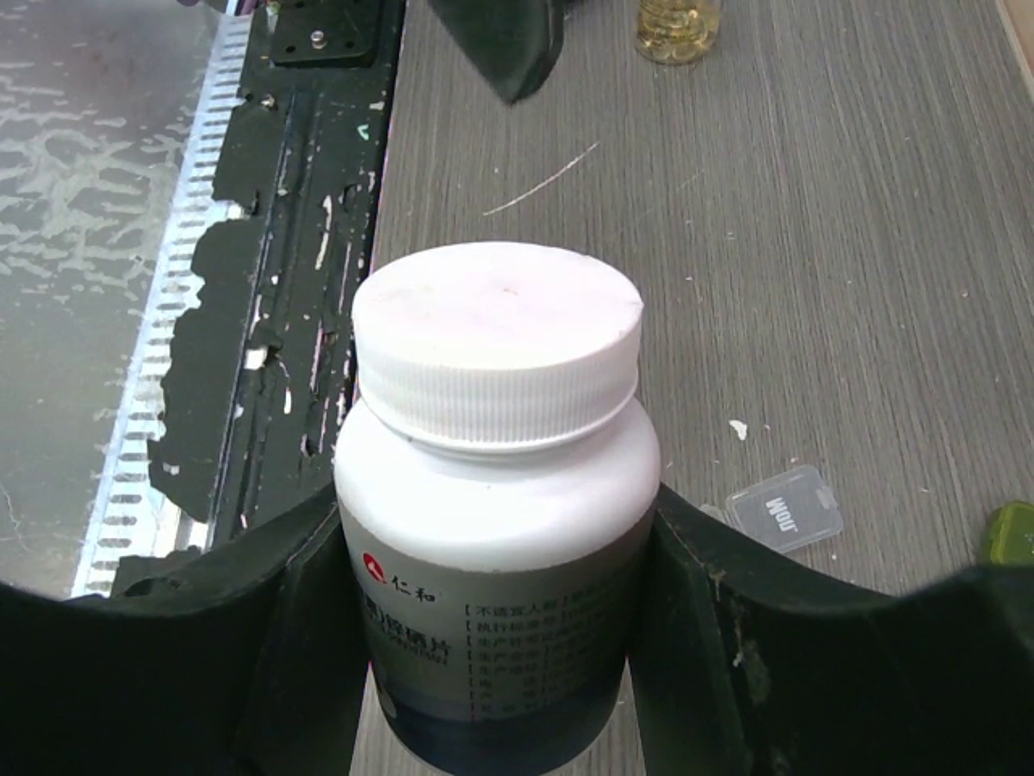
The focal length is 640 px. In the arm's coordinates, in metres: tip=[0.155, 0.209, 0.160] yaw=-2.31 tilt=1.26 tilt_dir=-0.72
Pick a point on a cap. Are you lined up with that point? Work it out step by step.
Cap: pixel (496, 346)
Going straight down, the gripper lands at: (499, 471)
Gap right in the picture: about 0.006 m
Gap up in the picture: about -0.005 m (measured in the arm's xy plane; from this camera angle, the point appears above the landing spot)
Picture right, in the arm's axes = (cos(yaw), sin(yaw)) = (cos(-2.31), sin(-2.31)) = (-0.674, -0.739)
Picture up, in the arm's axes = (-sin(yaw), cos(yaw)) = (0.739, -0.674)
Move = gap right * picture right + gap up * picture up = 0.006 * (-0.674, -0.739) + (-0.005) * (0.739, -0.674) = (-0.008, -0.001) m
Target = tip + move = (0.155, 0.209) + (-0.008, -0.001) = (0.147, 0.208) m
Length of the move = sqrt((-0.008)^2 + (-0.001)^2) = 0.008 m
Lined up (within 0.02 m)? 0.008 < 0.02, so yes
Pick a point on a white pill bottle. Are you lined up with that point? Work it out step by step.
White pill bottle: pixel (496, 461)
Going straight down, the gripper lands at: (499, 471)
Gap right in the picture: about 0.006 m
Gap up in the picture: about -0.018 m
Picture right, in the arm's axes = (cos(yaw), sin(yaw)) = (cos(-2.31), sin(-2.31)) = (-0.674, -0.739)
Picture up, in the arm's axes = (-sin(yaw), cos(yaw)) = (0.739, -0.674)
Move = gap right * picture right + gap up * picture up = 0.006 * (-0.674, -0.739) + (-0.018) * (0.739, -0.674) = (-0.017, 0.008) m
Target = tip + move = (0.155, 0.209) + (-0.017, 0.008) = (0.138, 0.217) m
Length of the move = sqrt((-0.017)^2 + 0.008^2) = 0.019 m
Lined up (within 0.02 m)? 0.019 < 0.02, so yes
